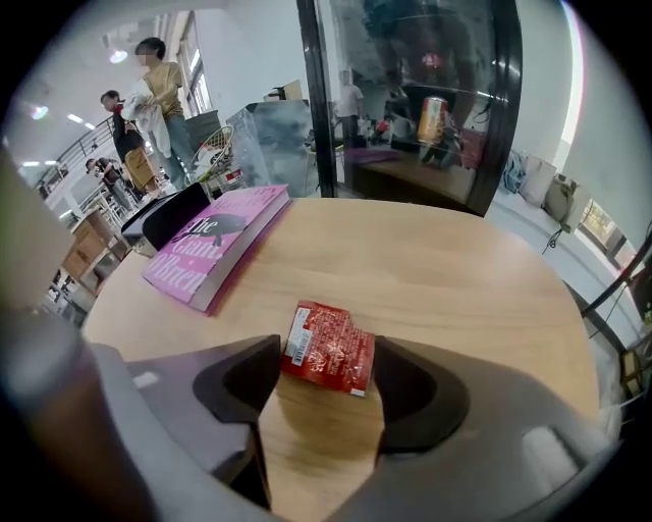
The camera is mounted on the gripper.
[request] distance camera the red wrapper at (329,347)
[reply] 0.102 metres
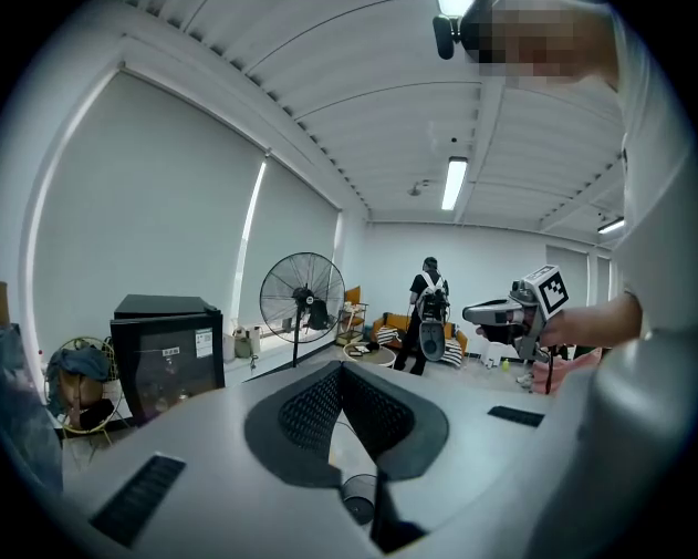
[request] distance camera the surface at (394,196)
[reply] 2.934 metres
